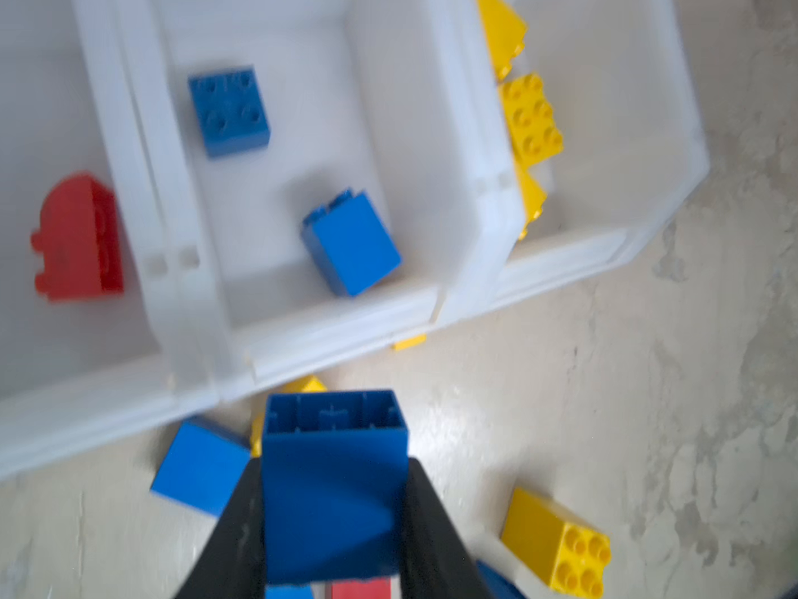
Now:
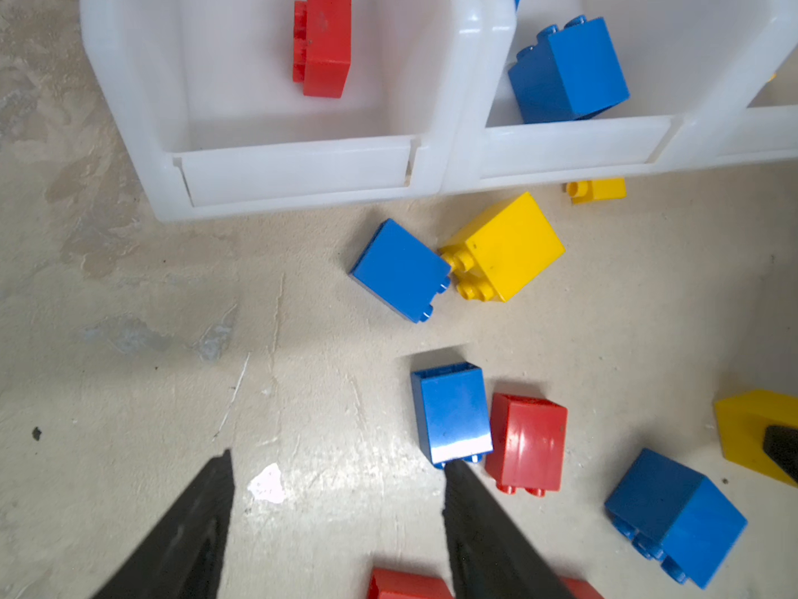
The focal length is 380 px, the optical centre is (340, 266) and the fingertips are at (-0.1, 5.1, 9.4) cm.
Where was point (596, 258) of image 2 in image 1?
[414, 391]
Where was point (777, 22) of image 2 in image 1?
[488, 232]
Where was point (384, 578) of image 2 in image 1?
out of view
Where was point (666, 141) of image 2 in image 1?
[439, 307]
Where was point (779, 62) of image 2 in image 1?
[508, 250]
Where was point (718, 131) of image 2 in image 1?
[485, 287]
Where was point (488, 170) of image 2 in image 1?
[263, 371]
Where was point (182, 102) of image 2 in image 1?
out of view
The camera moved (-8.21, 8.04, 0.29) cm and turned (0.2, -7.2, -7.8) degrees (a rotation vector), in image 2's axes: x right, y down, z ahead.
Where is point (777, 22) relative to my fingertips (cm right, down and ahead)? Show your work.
Same point in image 1: (488, 232)
Lens distortion: small
With the camera's turn undone = (488, 232) rotated by (-0.2, 7.2, 7.8) degrees = (549, 256)
Shift in y = 256 - 22 = 234 px
Pixels from centre = 256 - 266 = -10 px
Depth = (focal length · move down - pixels from centre · move ahead) / shift = (380 · 8.04 - (-10) · 0.29) / 234 = (3055.2 - (-2.9)) / 234 = 3058.1 / 234 = 13.1 cm
Right of the camera ≈ 15.1 cm
Down from the camera ≈ -7.9 cm
Offset = (right, down, depth) - fingertips = (15.1, -7.9, 13.1) - (-0.1, 5.1, 9.4) = (15.2, -13.0, 3.7) cm
Would closing now pinch that exact spot? no
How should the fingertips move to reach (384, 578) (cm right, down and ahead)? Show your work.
Same point in image 1: out of view, so can't triangulate
Depth by eye ≈ 18.4 cm
Right of the camera ≈ 2.2 cm
Down from the camera ≈ 14.2 cm
Offset = (right, down, depth) - fingertips = (2.2, 14.2, 18.4) - (-0.1, 5.1, 9.4) = (2.3, 9.1, 9.0) cm
Would closing now pinch that exact spot? no
